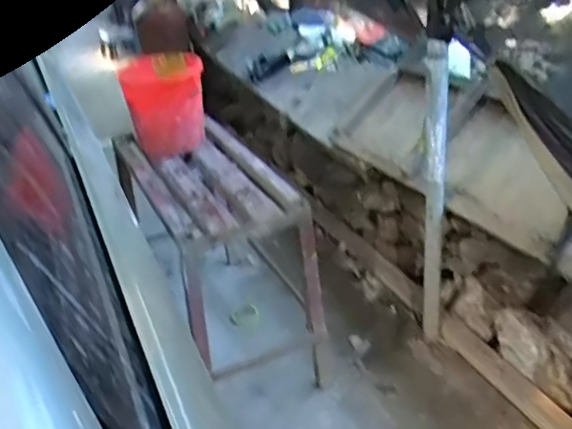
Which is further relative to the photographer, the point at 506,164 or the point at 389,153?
the point at 389,153

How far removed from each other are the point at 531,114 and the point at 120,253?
856mm

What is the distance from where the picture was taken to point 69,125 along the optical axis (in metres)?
1.19

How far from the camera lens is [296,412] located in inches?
69.81

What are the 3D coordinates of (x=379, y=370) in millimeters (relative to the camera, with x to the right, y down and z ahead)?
(300, 498, 1918)

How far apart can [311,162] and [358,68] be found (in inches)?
18.19

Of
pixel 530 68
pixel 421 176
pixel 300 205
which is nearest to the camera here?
pixel 300 205

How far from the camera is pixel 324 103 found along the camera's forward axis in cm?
232.7

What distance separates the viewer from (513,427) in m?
1.63

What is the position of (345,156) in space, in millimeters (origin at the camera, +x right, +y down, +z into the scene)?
(210, -203, 2119)

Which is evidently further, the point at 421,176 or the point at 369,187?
the point at 369,187

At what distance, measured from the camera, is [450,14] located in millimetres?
1363

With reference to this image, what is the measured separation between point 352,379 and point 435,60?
0.94 m

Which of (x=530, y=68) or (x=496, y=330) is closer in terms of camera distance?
(x=496, y=330)

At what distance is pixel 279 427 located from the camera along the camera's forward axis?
174.9 cm

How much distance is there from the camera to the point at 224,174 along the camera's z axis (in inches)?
65.19

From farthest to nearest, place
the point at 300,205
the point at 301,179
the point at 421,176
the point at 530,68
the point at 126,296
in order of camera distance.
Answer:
the point at 301,179
the point at 530,68
the point at 421,176
the point at 300,205
the point at 126,296

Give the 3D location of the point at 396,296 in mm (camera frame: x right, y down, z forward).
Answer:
(387, 290, 2110)

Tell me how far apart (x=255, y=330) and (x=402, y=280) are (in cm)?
55.2

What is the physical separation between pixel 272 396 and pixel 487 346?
0.66 m

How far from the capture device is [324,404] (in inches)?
69.60

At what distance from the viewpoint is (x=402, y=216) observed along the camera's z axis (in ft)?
6.73

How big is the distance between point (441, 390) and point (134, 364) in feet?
4.56
